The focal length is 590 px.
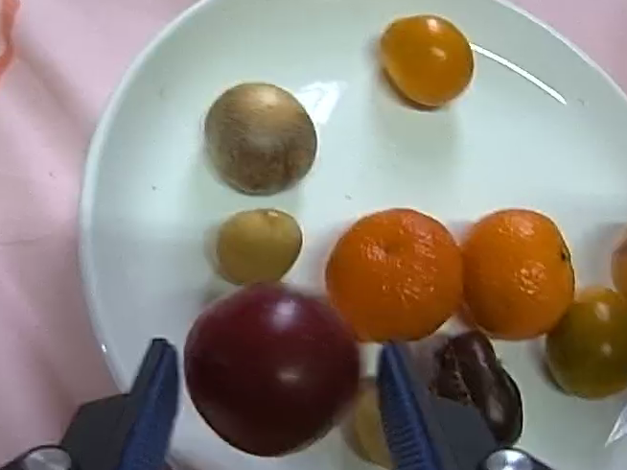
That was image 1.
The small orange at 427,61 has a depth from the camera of 0.233 meters.
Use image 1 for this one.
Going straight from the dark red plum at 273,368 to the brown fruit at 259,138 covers 0.110 meters.
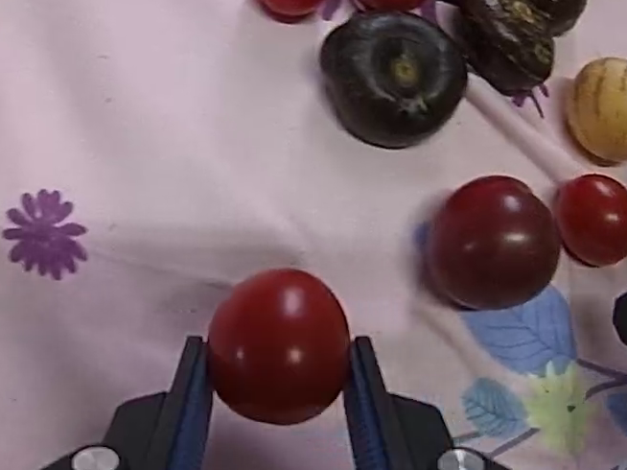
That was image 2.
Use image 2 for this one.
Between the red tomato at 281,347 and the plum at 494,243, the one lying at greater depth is the plum.
